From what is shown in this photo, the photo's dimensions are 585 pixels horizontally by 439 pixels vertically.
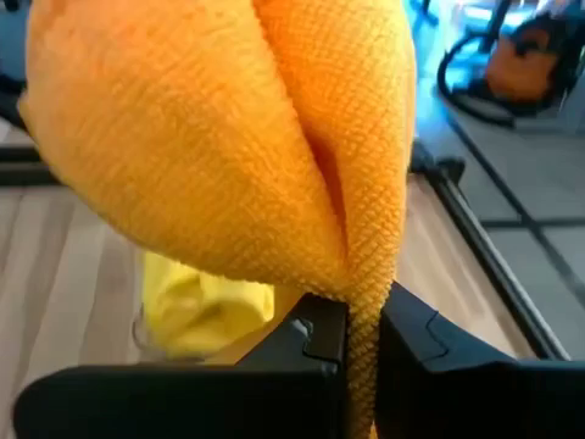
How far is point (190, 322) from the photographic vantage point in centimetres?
33.3

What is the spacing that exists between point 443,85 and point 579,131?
37.94 inches

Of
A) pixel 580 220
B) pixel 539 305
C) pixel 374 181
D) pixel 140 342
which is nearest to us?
pixel 374 181

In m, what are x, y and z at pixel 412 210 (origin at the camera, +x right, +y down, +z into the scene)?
(0.185, -0.014, 0.601)

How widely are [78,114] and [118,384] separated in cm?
7.8

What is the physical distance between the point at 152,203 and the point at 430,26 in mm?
4143

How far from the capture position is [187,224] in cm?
9.4

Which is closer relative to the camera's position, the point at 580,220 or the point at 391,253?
the point at 391,253

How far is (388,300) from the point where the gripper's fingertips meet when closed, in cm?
2.8

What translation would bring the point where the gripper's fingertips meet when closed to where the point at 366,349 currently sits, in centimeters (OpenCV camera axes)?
(-0.2, 1.0, -2.5)

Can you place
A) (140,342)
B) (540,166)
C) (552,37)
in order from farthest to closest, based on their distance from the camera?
(552,37), (540,166), (140,342)

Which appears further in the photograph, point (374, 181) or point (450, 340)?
point (374, 181)

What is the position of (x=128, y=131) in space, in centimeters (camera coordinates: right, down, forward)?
(-3.7, -2.0, 9.2)

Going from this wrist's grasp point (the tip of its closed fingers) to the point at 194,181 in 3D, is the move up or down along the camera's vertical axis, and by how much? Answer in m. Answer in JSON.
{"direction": "up", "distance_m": 0.026}

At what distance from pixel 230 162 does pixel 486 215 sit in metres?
1.983

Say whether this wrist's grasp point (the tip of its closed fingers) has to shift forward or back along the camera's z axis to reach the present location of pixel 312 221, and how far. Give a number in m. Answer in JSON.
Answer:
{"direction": "back", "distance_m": 0.020}

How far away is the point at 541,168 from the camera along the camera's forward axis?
2.173 metres

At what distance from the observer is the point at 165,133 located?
0.090 meters

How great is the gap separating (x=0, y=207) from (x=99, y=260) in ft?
0.542

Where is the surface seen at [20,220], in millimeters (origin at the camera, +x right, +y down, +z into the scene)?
(-343, 1, 522)

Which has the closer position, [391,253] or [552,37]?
[391,253]

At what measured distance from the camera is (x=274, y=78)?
0.088m

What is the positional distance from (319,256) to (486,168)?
2.310 metres

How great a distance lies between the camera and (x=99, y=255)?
0.492m

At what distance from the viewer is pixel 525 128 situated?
246.8 centimetres

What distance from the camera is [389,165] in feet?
0.275

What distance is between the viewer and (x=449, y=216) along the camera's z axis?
1.956 feet
